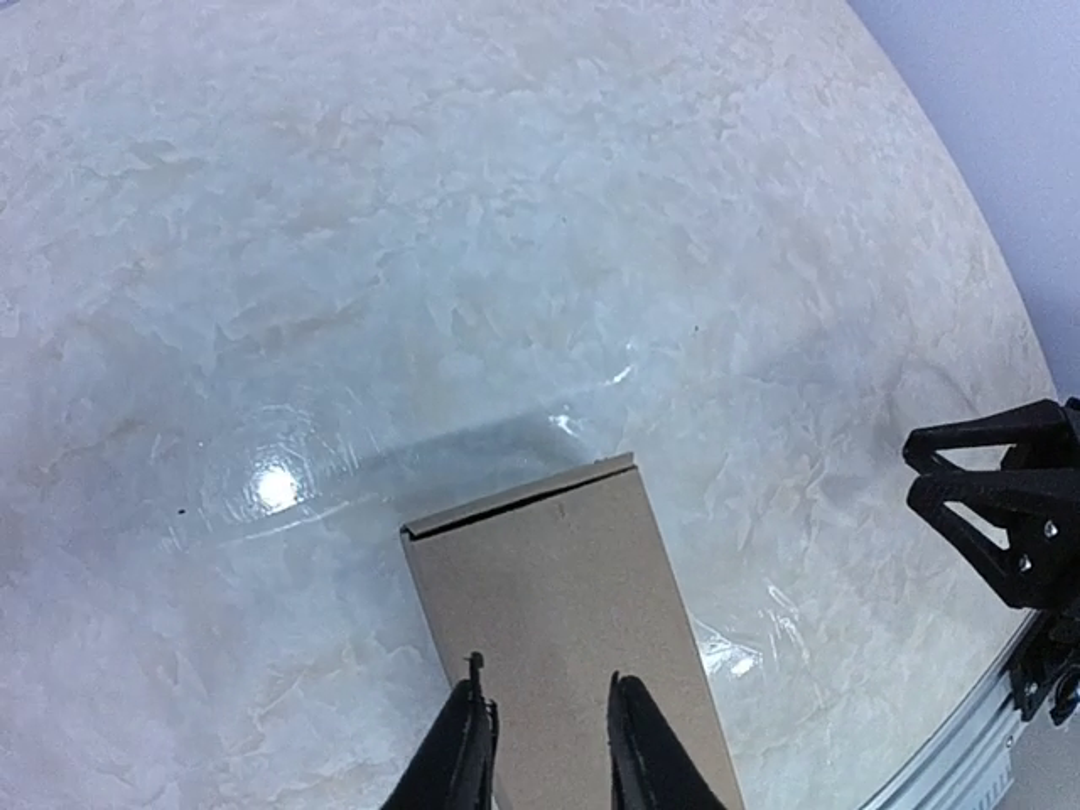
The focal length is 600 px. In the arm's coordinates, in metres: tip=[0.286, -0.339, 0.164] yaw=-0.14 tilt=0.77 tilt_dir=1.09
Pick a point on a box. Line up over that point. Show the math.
Box: at (545, 574)
Going straight down, the gripper lands at: (454, 634)
Error right in the image ≈ 0.033 m
Error up in the image ≈ 0.020 m
Image right, in the arm's axes = (cos(yaw), sin(yaw)) = (cos(-0.14), sin(-0.14)) = (0.990, -0.140)
Image up, in the arm's axes = (-sin(yaw), cos(yaw)) = (0.140, 0.990)
Move = error right × image right + error up × image up = 0.033 × (0.990, -0.140) + 0.020 × (0.140, 0.990) = (0.035, 0.015) m
Goal = tip + move = (0.286, -0.339) + (0.035, 0.015) = (0.321, -0.324) m
Length of the move = √(0.035² + 0.015²) = 0.038 m
Already lined up (within 0.02 m)? 0.038 ≥ 0.02, so no
